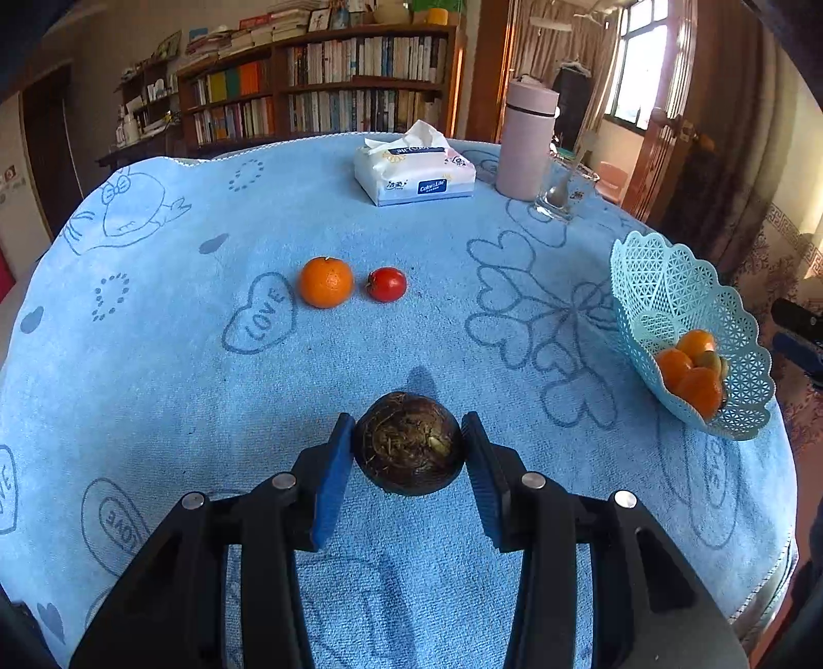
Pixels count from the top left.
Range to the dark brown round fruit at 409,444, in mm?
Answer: ~100 mm.
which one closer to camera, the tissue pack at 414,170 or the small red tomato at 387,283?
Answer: The small red tomato.
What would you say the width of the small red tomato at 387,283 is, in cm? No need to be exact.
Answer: ~3 cm.
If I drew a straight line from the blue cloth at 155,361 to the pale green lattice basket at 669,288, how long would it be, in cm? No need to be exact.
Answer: ~47 cm.
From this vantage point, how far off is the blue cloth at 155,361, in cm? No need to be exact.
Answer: ~18 cm.
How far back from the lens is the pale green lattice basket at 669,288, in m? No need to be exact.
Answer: ~0.25 m.
